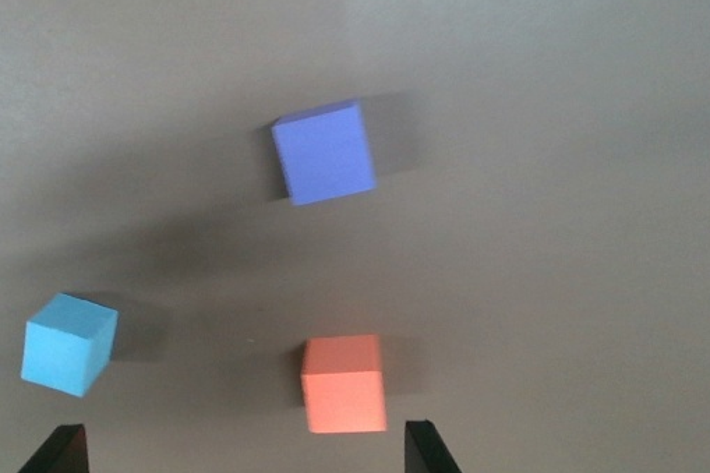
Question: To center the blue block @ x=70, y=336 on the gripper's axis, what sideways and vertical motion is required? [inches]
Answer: left: 6.7 in, down: 2.5 in

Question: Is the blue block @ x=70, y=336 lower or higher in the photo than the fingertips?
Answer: higher

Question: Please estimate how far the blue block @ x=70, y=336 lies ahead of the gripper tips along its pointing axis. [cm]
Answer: 29.9 cm

